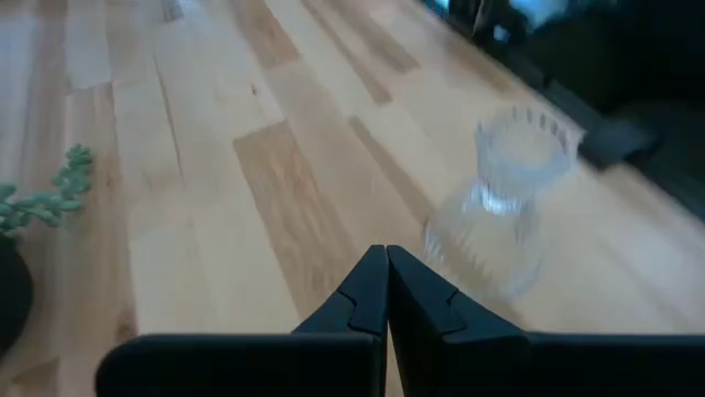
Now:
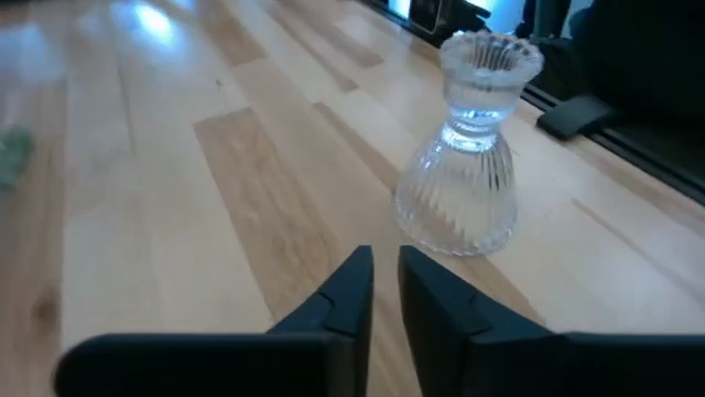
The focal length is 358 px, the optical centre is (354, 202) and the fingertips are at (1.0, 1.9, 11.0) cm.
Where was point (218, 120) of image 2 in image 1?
[256, 136]
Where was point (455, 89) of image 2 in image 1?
[484, 167]
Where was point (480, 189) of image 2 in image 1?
[507, 240]
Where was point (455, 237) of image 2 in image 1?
[482, 282]
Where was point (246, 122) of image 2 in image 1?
[282, 140]
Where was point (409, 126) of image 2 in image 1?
[444, 150]
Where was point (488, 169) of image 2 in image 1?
[516, 226]
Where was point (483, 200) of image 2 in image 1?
[508, 249]
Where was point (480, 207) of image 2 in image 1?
[506, 256]
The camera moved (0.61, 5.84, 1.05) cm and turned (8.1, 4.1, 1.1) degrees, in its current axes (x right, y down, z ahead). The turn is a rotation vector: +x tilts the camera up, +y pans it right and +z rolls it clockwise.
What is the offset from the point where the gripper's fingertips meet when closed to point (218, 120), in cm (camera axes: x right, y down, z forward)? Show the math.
Match in image 1: (256, 136)
Lens distortion: small
Corrected for the turn = (256, 136) rotated by (-8.1, -4.1, -1.1) degrees = (229, 189)
Parallax in y = 189 - 120 = 69 px
Pixels from centre = 189 - 202 = -13 px
Depth = (focal length * move down - pixels from centre * move ahead) / parallax = (358 * 5.84 - (-13) * 1.05) / 69 = (2090.72 - (-13.65)) / 69 = 2104.37 / 69 = 30.5 cm
Right of the camera = (x - centre x) * depth / focal length = (218 - 354) * 30.5 / 358 = -11.6 cm
Down from the camera = (y - centre y) * depth / focal length = (120 - 202) * 30.5 / 358 = -7.0 cm
Offset = (right, down, depth) - fingertips = (-11.6, -7.0, 30.5) - (1.0, 1.9, 11.0) = (-12.6, -8.9, 19.5) cm
Between the fingers? no
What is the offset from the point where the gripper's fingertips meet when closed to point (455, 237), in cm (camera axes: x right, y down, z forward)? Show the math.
Match in image 1: (482, 282)
Lens distortion: small
Corrected for the turn = (482, 282) rotated by (-8.1, -4.1, -1.1) degrees = (460, 332)
Parallax in y = 332 - 237 = 95 px
Pixels from centre = 332 - 202 = 130 px
Depth = (focal length * move down - pixels from centre * move ahead) / parallax = (358 * 5.84 - 130 * 1.05) / 95 = (2090.72 - 136.5) / 95 = 1954.22 / 95 = 20.6 cm
Right of the camera = (x - centre x) * depth / focal length = (455 - 354) * 20.6 / 358 = 5.8 cm
Down from the camera = (y - centre y) * depth / focal length = (237 - 202) * 20.6 / 358 = 2.0 cm
Offset = (right, down, depth) - fingertips = (5.8, 2.0, 20.6) - (1.0, 1.9, 11.0) = (4.8, 0.1, 9.6) cm
Between the fingers? no
